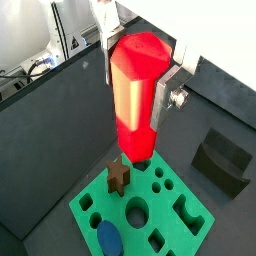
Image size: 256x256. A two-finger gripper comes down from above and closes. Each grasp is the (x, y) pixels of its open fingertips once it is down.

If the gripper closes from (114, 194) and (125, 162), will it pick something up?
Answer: Yes

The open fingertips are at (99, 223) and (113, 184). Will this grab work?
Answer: No

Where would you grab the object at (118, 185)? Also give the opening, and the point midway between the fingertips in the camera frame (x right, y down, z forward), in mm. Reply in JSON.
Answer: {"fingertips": [[103, 182], [134, 176]], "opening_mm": 72, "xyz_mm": [-14, 86, 359]}

